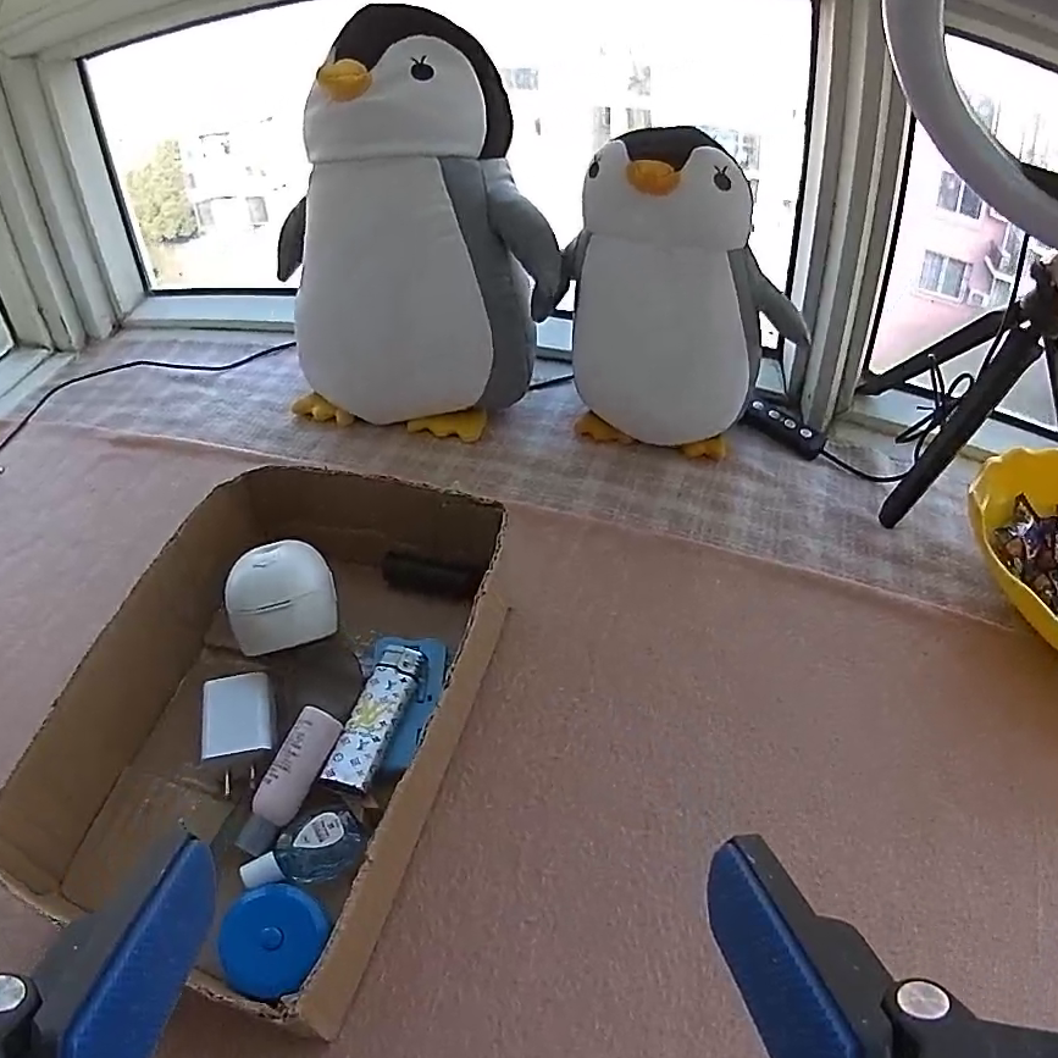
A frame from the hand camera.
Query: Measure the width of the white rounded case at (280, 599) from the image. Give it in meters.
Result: Close to 0.054 meters.
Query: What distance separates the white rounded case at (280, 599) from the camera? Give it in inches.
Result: The camera is 13.5 inches from the white rounded case at (280, 599).
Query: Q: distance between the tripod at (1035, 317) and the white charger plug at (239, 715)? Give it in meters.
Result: About 0.498 meters.
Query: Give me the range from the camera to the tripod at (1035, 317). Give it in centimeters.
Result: Roughly 31.7 centimeters from the viewpoint.
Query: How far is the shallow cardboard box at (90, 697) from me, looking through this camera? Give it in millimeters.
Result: 333 millimeters from the camera.
